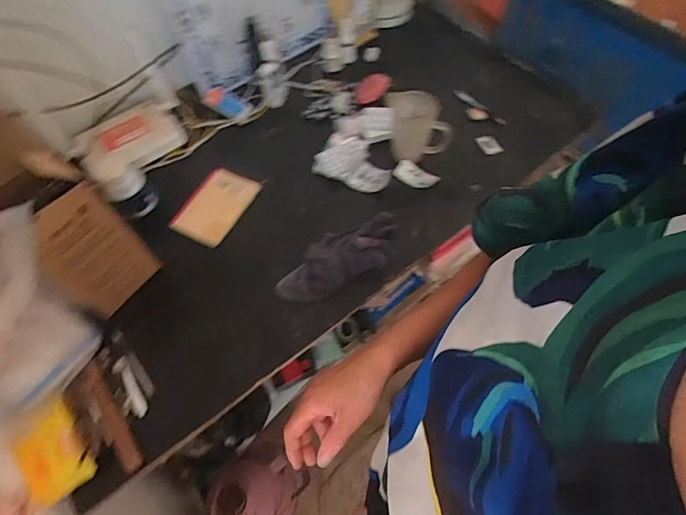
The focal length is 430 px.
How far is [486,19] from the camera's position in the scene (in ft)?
3.781

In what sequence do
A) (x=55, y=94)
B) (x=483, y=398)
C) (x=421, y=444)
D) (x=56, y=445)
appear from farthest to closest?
(x=55, y=94) → (x=56, y=445) → (x=421, y=444) → (x=483, y=398)

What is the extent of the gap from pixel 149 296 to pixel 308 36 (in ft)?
2.338

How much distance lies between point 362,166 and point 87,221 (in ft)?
1.601

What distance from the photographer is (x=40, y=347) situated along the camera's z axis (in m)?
0.581

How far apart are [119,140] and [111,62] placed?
145mm

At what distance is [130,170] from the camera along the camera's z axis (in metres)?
0.787

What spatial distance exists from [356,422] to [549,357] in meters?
0.231

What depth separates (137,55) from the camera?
2.727ft

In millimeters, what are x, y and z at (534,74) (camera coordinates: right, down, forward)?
(432, -414, 963)

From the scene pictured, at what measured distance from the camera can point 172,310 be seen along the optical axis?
0.727 m

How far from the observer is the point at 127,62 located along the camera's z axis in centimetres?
82.7

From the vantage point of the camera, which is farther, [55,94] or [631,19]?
[631,19]

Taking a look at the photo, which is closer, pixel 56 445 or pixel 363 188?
pixel 56 445

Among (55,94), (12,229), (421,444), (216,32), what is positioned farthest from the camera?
(216,32)

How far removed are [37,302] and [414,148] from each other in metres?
0.673

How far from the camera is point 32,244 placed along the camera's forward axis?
0.520 meters

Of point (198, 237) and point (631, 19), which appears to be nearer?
point (198, 237)

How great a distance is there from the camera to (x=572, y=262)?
0.816 feet

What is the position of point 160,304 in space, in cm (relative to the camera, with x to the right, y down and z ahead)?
(-31.1, 8.0, 72.8)

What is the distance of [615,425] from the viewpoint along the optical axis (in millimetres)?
182

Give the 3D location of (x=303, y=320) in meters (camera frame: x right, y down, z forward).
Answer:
(-0.067, 0.107, 0.721)

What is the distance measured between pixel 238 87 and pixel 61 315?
1.993ft
